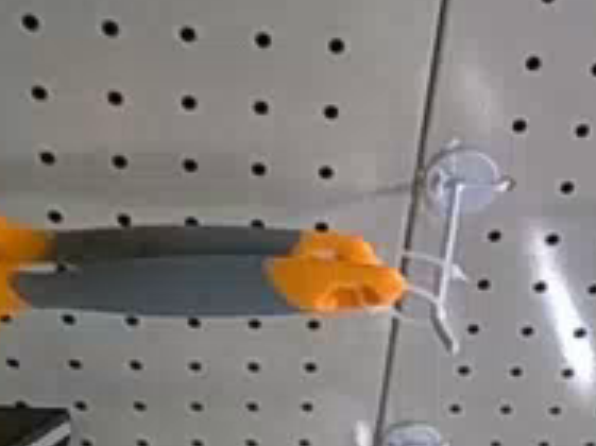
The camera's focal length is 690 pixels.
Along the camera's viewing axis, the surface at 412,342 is 37.0 cm out.
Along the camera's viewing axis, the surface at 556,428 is 40.4 cm out.
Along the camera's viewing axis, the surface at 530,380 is 38.3 cm out.
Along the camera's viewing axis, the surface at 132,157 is 31.2 cm out.
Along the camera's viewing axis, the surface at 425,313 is 36.0 cm out.
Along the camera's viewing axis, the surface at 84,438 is 41.7 cm out.
